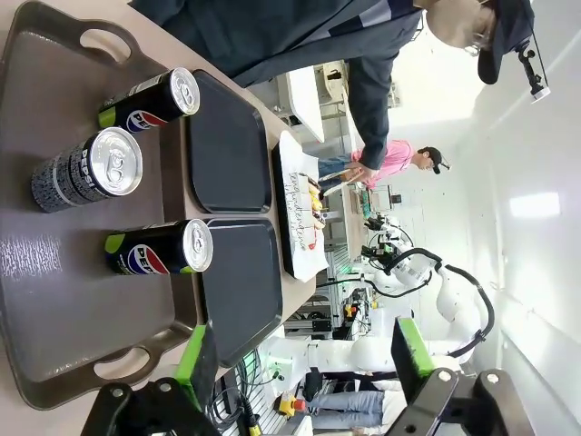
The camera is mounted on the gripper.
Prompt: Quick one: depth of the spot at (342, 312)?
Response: Approximately 2372 millimetres.

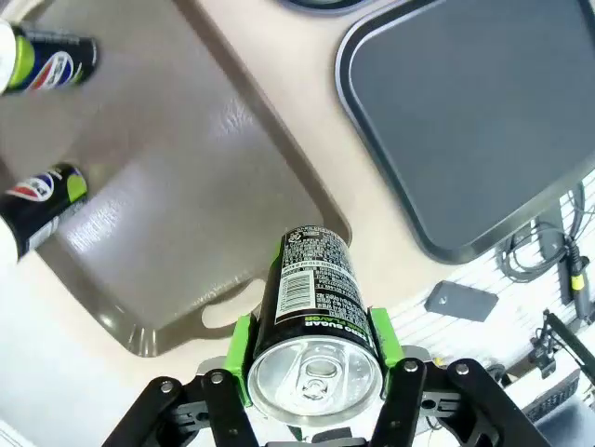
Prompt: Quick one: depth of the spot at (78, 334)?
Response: Approximately 364 millimetres.

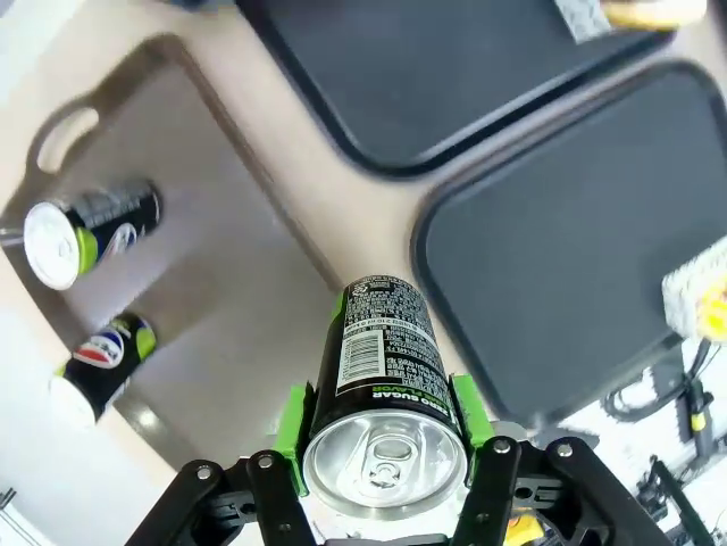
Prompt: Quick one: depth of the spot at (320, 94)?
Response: Approximately 280 millimetres.

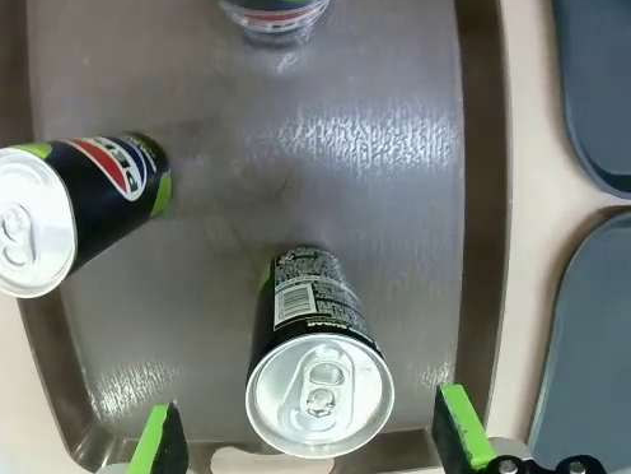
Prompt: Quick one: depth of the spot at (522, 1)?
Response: Approximately 235 millimetres.

